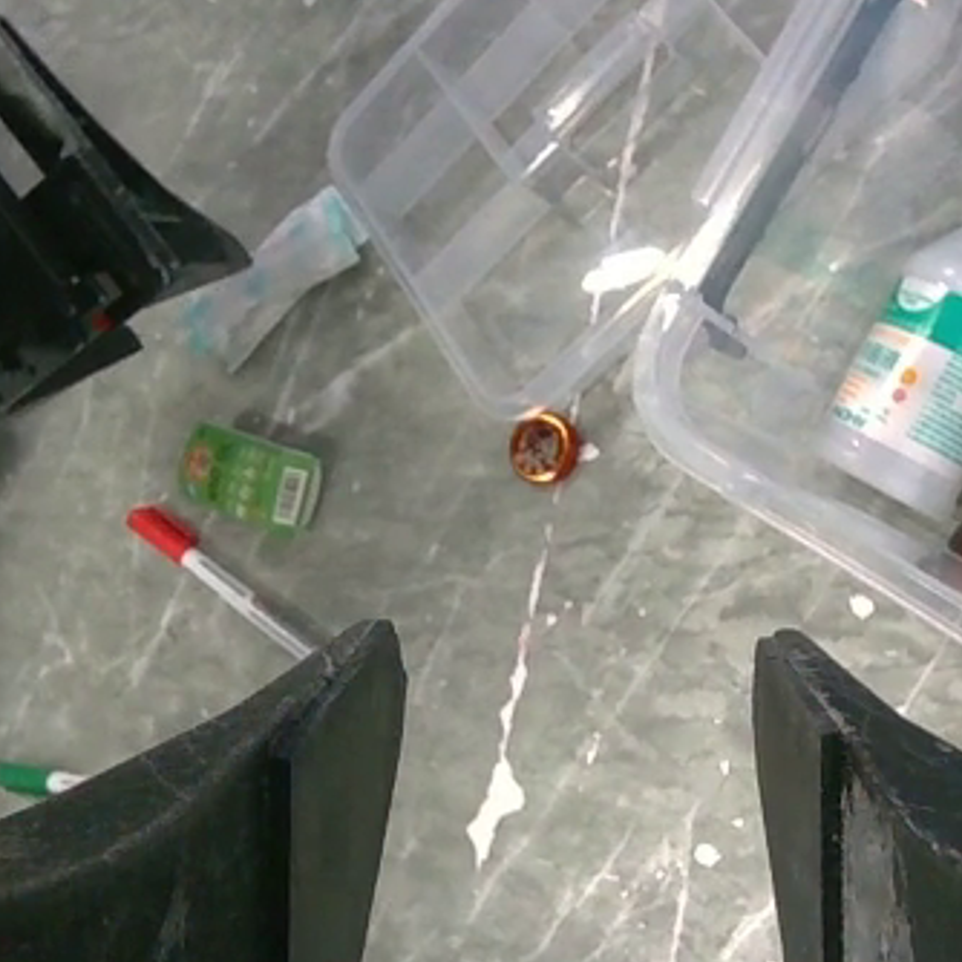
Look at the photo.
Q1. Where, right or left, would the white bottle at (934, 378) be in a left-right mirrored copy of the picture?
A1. left

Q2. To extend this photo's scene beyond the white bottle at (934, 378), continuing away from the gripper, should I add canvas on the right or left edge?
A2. right

